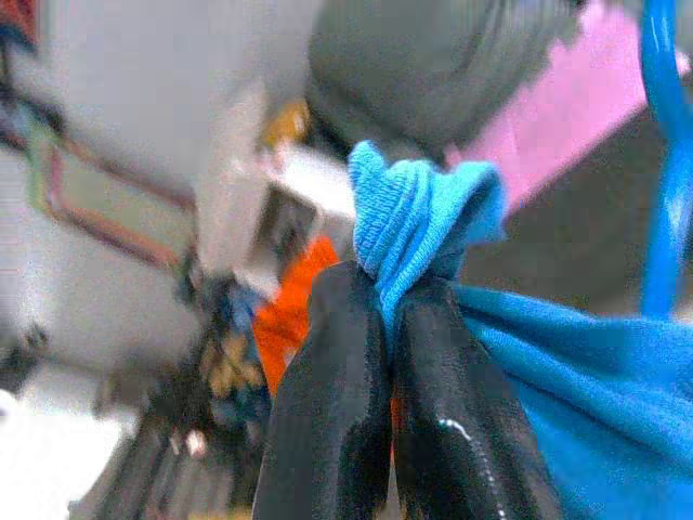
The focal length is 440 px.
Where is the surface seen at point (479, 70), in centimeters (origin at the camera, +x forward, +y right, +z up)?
(113.4, 33.8, 49.1)

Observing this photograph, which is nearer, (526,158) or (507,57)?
(526,158)

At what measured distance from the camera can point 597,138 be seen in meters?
0.729

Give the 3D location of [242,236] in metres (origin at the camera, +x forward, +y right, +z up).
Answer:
(1.225, -0.300, 0.064)

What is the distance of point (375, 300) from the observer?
0.253 ft

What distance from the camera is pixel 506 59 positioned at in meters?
1.104

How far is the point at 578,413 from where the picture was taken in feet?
0.270

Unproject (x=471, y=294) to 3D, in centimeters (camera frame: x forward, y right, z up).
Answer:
(10.0, 2.8, -0.8)

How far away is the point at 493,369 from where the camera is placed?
6.4 cm

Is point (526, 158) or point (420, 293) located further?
point (526, 158)

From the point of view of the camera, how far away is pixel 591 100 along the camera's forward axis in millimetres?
775

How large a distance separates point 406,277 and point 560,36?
1150 millimetres

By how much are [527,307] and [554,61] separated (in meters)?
1.033

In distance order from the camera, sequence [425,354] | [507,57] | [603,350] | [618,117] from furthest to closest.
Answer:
1. [507,57]
2. [618,117]
3. [603,350]
4. [425,354]

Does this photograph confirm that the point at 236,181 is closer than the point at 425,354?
No

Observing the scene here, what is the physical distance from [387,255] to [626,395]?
0.167ft

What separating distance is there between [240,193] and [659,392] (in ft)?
3.741

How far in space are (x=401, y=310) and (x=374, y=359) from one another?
14mm

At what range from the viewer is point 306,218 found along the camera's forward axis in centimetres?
123.3

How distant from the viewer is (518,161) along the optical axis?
2.884 ft

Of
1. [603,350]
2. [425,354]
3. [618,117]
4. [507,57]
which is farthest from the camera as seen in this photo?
[507,57]

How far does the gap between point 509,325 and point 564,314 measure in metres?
0.012

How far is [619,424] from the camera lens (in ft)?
0.250
